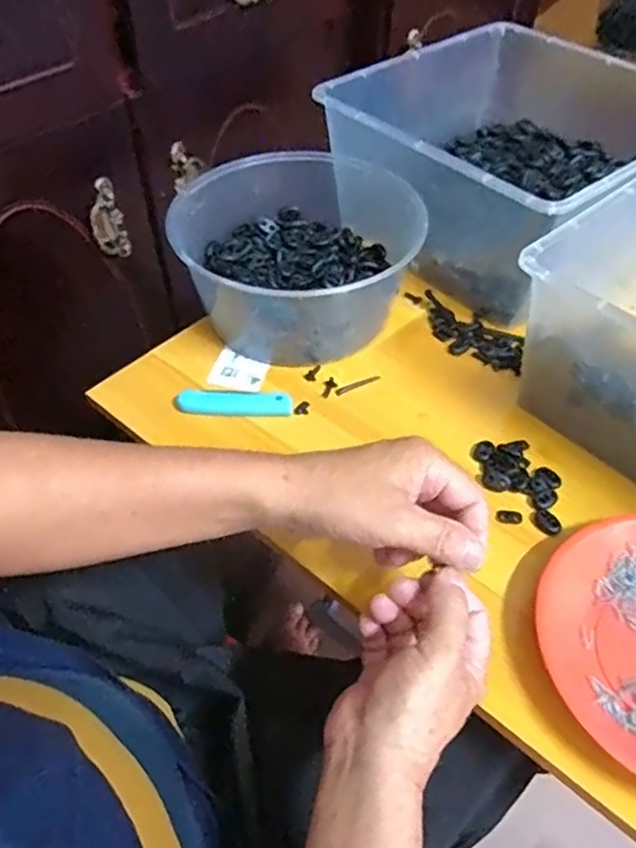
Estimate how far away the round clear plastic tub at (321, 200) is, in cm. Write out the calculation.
Endpoints: (165, 231), (428, 231)
Physical span ≈ 25.6 cm
Span in the image = 428 - 165 = 263 px
Focal length ≈ 650 px
Depth = focal length * physical span / span in the image = 650 * 25.6 / 263 = 63.3 cm
